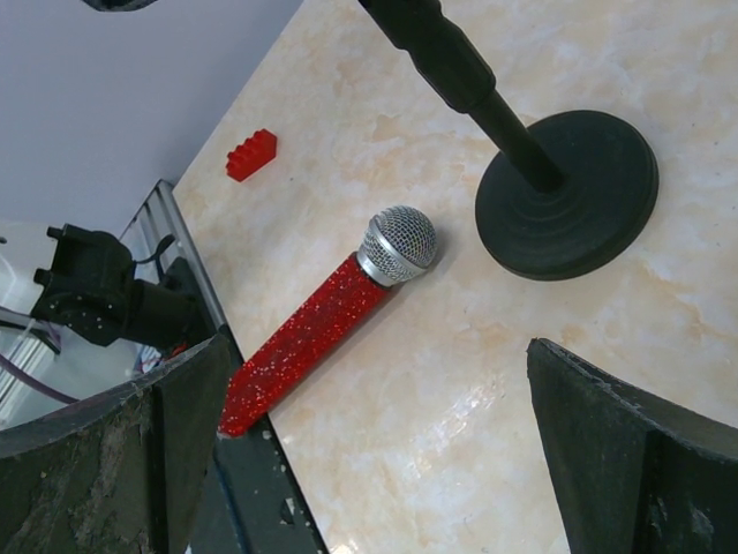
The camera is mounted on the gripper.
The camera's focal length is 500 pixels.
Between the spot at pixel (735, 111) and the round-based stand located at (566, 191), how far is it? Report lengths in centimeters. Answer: 9.3
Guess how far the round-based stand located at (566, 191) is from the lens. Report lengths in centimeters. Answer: 28.3
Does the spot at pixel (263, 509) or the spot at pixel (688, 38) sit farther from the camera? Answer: spot at pixel (263, 509)
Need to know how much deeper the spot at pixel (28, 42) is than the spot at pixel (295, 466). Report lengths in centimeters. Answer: 23.1
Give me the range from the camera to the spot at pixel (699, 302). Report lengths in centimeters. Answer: 23.4
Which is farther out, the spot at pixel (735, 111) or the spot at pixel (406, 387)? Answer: spot at pixel (406, 387)
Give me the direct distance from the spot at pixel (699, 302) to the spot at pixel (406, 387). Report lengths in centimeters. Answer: 17.8
